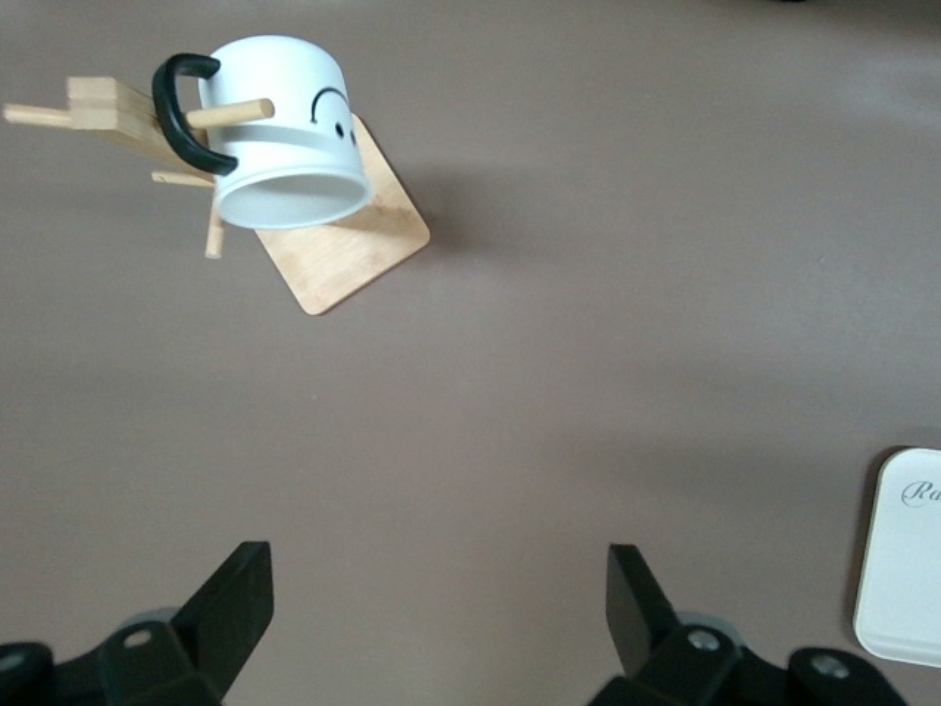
- How wide is the cup where the fingers would close on it?
- ~9.8 centimetres
- What's the camera depth reading for the handle?
- ~27.6 centimetres
